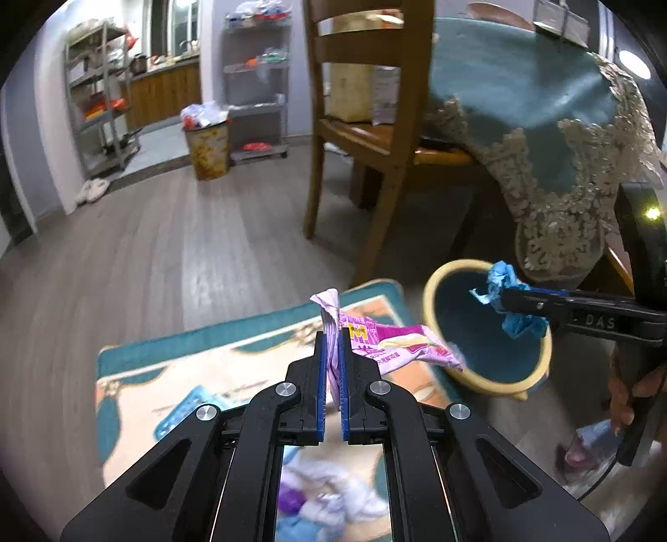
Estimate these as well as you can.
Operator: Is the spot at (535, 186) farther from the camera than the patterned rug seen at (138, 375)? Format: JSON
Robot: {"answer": true}
